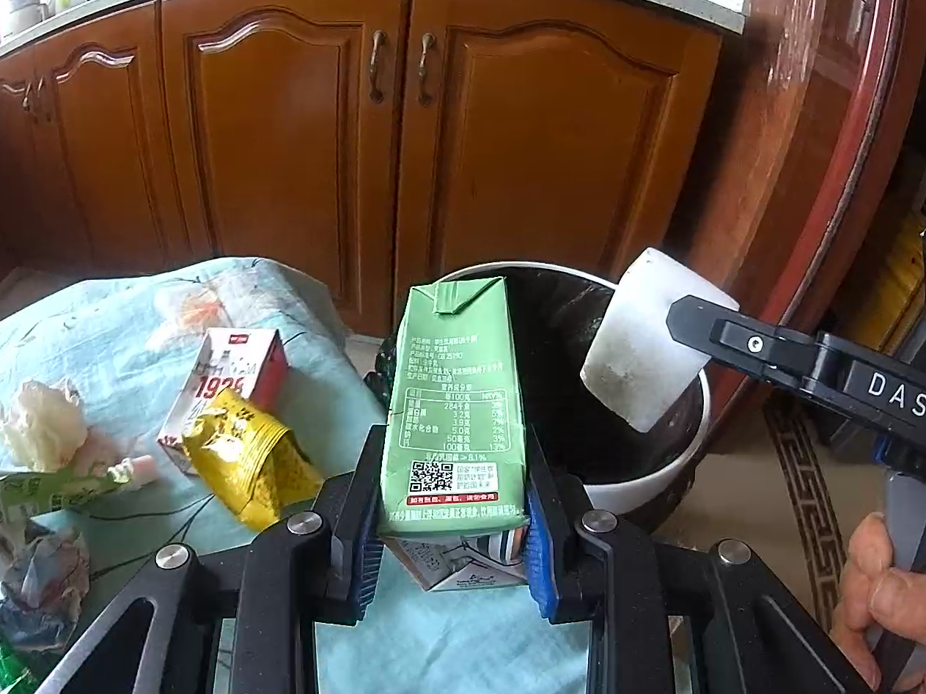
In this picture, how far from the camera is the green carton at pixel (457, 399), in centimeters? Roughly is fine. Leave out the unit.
12
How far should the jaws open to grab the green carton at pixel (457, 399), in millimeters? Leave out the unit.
34
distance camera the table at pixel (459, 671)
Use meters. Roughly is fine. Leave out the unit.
0.14
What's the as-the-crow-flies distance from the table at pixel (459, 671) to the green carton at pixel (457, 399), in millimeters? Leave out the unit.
124
